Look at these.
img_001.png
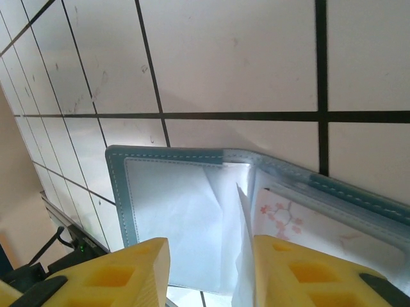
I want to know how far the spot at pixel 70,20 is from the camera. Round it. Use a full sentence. The camera depth at the spot at pixel 70,20 is 20 centimeters.
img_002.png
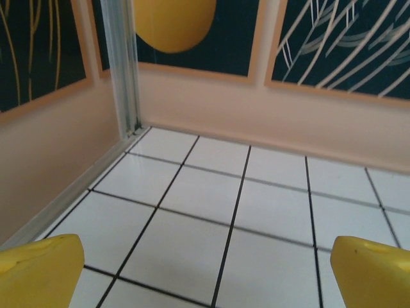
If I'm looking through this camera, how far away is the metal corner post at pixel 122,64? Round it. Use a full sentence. The estimated depth of the metal corner post at pixel 122,64 from the camera is 47 centimeters.
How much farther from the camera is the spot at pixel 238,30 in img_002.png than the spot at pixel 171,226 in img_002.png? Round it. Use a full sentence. From the viewpoint, the spot at pixel 238,30 in img_002.png is farther than the spot at pixel 171,226 in img_002.png by approximately 11 centimeters.
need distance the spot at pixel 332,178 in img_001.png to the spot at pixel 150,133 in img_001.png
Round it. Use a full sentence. Going straight from the spot at pixel 332,178 in img_001.png to the spot at pixel 150,133 in img_001.png covers 12 centimeters.
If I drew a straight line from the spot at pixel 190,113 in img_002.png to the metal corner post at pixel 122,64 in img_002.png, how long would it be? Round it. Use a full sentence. In the real scene, the spot at pixel 190,113 in img_002.png and the metal corner post at pixel 122,64 in img_002.png are separated by 16 centimeters, point to point.
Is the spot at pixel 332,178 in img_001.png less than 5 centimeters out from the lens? No
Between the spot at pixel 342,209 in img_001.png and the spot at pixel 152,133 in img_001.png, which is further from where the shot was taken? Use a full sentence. From the camera's viewpoint, the farther of the spot at pixel 152,133 in img_001.png and the spot at pixel 342,209 in img_001.png is the spot at pixel 152,133 in img_001.png.
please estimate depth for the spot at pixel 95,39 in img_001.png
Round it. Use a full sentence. The spot at pixel 95,39 in img_001.png has a depth from the camera of 19 centimeters.
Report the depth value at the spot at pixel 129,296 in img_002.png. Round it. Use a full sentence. The range from the camera to the spot at pixel 129,296 in img_002.png is 24 centimeters.
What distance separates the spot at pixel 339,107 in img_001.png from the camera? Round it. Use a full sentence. The depth of the spot at pixel 339,107 in img_001.png is 9 centimeters.
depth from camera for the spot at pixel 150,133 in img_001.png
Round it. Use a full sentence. The spot at pixel 150,133 in img_001.png lies at roughly 18 centimeters from the camera.
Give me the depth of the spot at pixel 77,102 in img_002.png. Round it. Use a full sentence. The spot at pixel 77,102 in img_002.png has a depth from the camera of 40 centimeters.
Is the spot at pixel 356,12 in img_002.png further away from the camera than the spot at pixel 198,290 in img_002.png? Yes
